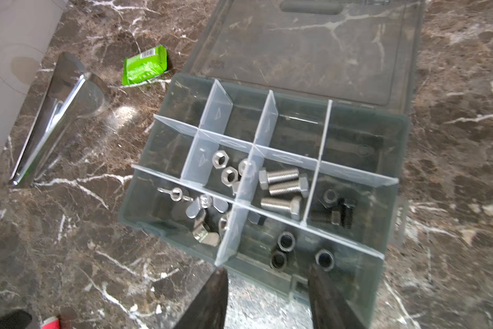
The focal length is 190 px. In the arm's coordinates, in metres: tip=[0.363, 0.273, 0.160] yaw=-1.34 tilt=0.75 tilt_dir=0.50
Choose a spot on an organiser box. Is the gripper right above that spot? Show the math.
Organiser box: at (361, 279)
Going straight down, the gripper lands at: (294, 244)
Error right in the picture ~ 0.069 m
Error up in the picture ~ -0.033 m
Picture right, in the arm's axes = (cos(yaw), sin(yaw)) = (cos(-1.34), sin(-1.34)) = (0.229, -0.973)
Picture up, in the arm's axes = (-sin(yaw), cos(yaw)) = (0.973, 0.229)
Move = error right * picture right + error up * picture up = 0.069 * (0.229, -0.973) + (-0.033) * (0.973, 0.229) = (-0.016, -0.075) m
Goal = tip + move = (0.363, 0.273) + (-0.016, -0.075) = (0.347, 0.198) m
Distance to move = sqrt((-0.016)**2 + (-0.075)**2) = 0.077 m
Lined up (within 0.02 m)? 0.077 >= 0.02, so no
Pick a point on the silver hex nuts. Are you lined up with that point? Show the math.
Silver hex nuts: at (227, 171)
Going straight down, the gripper lands at: (294, 244)
Error right in the picture ~ -0.088 m
Error up in the picture ~ 0.085 m
Picture right, in the arm's axes = (cos(yaw), sin(yaw)) = (cos(-1.34), sin(-1.34)) = (0.229, -0.973)
Picture up, in the arm's axes = (-sin(yaw), cos(yaw)) = (0.973, 0.229)
Move = error right * picture right + error up * picture up = -0.088 * (0.229, -0.973) + 0.085 * (0.973, 0.229) = (0.063, 0.105) m
Goal = tip + move = (0.363, 0.273) + (0.063, 0.105) = (0.426, 0.378) m
Distance to move = sqrt(0.063**2 + 0.105**2) = 0.122 m
Lined up (within 0.02 m)? 0.122 >= 0.02, so no
